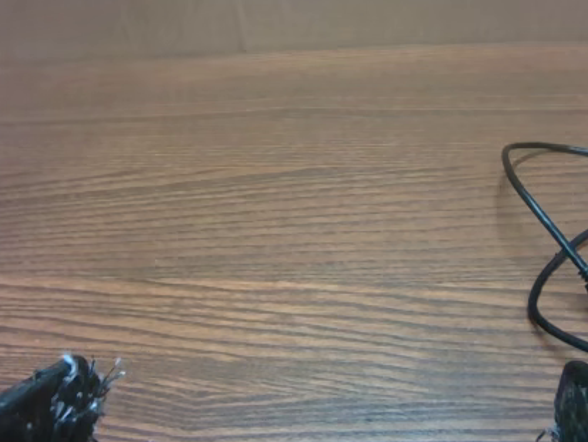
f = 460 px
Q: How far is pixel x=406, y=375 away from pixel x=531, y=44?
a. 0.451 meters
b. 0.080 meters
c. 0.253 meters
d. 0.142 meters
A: a.
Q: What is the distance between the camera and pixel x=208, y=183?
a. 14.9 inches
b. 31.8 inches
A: a.
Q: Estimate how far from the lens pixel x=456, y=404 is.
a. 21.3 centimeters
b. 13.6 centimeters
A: a.
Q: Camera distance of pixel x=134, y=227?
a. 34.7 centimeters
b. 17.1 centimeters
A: a.
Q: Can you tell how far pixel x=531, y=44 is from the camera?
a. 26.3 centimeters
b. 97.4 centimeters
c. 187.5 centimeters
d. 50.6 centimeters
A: d.
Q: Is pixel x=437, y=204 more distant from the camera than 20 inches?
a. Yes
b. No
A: b.
